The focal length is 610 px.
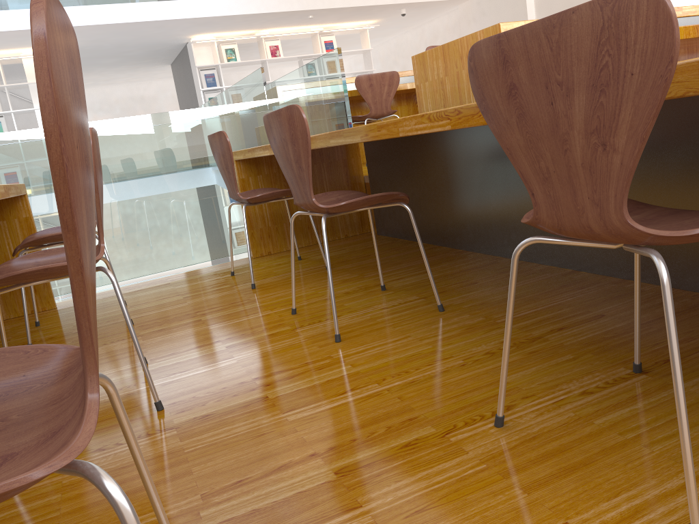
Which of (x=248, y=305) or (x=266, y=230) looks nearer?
(x=248, y=305)

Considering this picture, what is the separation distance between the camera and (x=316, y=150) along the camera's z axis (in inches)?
138

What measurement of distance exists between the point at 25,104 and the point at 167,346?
9.59 metres

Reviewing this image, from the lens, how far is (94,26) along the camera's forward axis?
282 inches

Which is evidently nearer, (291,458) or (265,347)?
(291,458)

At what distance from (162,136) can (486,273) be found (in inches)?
74.4

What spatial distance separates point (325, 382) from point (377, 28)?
985cm

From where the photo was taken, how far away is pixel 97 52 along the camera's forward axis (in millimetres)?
8704

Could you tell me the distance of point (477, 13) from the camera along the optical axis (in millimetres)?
9066

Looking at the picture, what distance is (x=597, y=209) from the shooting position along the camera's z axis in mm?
854

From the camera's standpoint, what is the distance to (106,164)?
3.08 m

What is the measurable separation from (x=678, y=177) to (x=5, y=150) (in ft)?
9.24

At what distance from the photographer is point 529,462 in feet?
3.33

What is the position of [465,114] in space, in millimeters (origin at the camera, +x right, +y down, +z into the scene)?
(250, -318, 1309)

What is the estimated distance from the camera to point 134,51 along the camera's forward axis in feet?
29.6

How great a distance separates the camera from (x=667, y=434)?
1.03 metres

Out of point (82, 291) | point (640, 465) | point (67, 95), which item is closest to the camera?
point (67, 95)

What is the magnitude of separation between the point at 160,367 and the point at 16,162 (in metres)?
1.69

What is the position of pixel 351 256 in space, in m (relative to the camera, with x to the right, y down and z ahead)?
(0.01, -0.03, 3.03)

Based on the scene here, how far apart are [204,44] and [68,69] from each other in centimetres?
926

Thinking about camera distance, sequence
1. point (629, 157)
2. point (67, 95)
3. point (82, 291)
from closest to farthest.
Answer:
point (67, 95) < point (82, 291) < point (629, 157)

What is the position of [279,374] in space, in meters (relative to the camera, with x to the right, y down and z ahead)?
(-0.18, 0.30, 1.59)

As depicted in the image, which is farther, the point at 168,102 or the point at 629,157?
the point at 168,102
